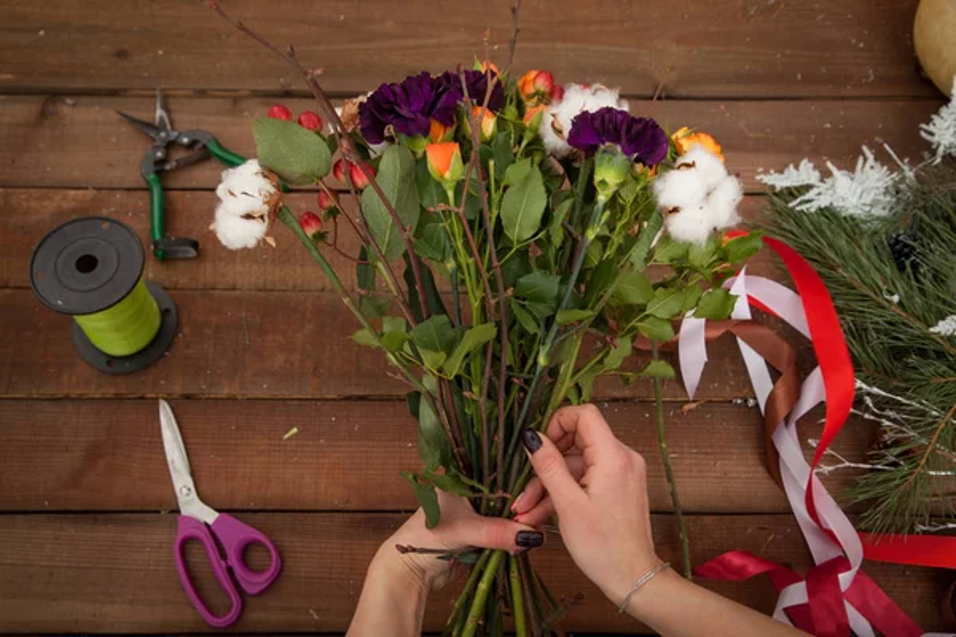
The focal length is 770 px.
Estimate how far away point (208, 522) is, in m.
0.708
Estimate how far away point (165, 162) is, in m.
0.805
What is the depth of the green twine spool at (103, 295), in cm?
64.6
